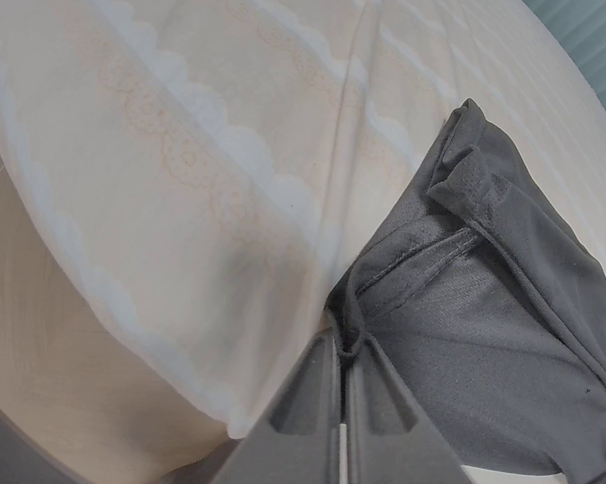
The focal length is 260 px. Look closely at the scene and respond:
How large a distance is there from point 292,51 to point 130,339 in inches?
5.77

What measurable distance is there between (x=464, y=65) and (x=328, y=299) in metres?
0.23

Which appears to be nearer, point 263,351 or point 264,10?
point 263,351

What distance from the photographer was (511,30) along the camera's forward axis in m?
0.26

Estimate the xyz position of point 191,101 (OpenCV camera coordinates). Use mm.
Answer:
(-48, -56, 93)

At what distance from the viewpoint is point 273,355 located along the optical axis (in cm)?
8.7

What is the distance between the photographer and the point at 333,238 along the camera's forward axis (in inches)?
3.91

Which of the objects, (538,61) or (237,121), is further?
(538,61)

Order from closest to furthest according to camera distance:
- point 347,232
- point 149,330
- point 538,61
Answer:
1. point 149,330
2. point 347,232
3. point 538,61

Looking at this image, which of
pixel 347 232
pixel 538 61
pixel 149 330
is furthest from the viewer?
pixel 538 61

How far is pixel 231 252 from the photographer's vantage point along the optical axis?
8.9cm

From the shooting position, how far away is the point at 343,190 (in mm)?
104

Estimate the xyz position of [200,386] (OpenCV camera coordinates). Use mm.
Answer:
(-37, 51, 84)

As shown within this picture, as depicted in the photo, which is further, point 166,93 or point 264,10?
point 264,10

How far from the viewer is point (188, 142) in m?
0.09

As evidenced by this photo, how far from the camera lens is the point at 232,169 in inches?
3.69

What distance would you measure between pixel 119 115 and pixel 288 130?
7.1 centimetres

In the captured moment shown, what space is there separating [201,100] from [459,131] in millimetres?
141

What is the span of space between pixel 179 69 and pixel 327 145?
0.246 feet

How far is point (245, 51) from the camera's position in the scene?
104 mm

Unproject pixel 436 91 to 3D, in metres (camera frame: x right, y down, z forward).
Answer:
(0.091, -0.103, 0.142)

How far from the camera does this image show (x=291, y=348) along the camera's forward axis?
8.9 centimetres

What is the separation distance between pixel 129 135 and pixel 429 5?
0.30 metres
